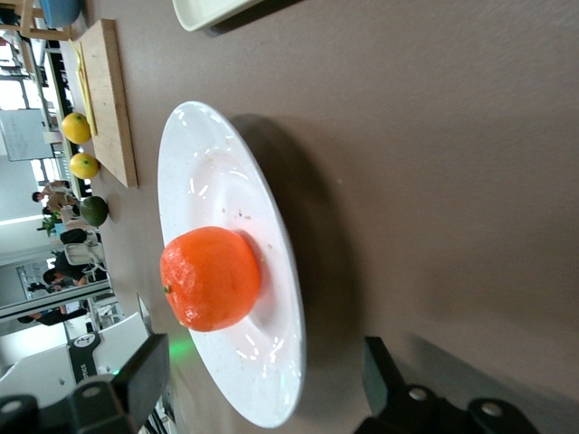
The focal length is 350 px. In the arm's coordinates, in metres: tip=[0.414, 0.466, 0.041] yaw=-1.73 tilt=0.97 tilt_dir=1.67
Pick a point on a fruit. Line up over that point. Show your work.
Fruit: pixel (210, 270)
Spot straight below the gripper: (338, 313)
Error right in the picture ≈ -0.072 m
Error up in the picture ≈ 0.010 m
Picture right, in the arm's axes = (cos(yaw), sin(yaw)) = (cos(-1.73), sin(-1.73)) = (-0.159, -0.987)
Picture up, in the arm's axes = (-sin(yaw), cos(yaw)) = (0.987, -0.159)
Move = error right * picture right + error up * picture up = -0.072 * (-0.159, -0.987) + 0.010 * (0.987, -0.159) = (0.021, 0.069) m
New position = tip + move = (0.414, 0.466) + (0.021, 0.069) = (0.435, 0.535) m
Length of the move = sqrt(0.021^2 + 0.069^2) = 0.072 m
Lined up to begin with (within 0.02 m)? 0.072 >= 0.02, so no
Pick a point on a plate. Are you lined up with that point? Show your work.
Plate: pixel (212, 181)
Spot straight below the gripper: (338, 313)
Error right in the picture ≈ -0.132 m
Error up in the picture ≈ 0.052 m
Picture right, in the arm's axes = (cos(yaw), sin(yaw)) = (cos(-1.73), sin(-1.73)) = (-0.159, -0.987)
Picture up, in the arm's axes = (-sin(yaw), cos(yaw)) = (0.987, -0.159)
Move = error right * picture right + error up * picture up = -0.132 * (-0.159, -0.987) + 0.052 * (0.987, -0.159) = (0.072, 0.122) m
New position = tip + move = (0.414, 0.466) + (0.072, 0.122) = (0.486, 0.588) m
Length of the move = sqrt(0.072^2 + 0.122^2) = 0.142 m
Lined up (within 0.02 m)? 0.142 >= 0.02, so no
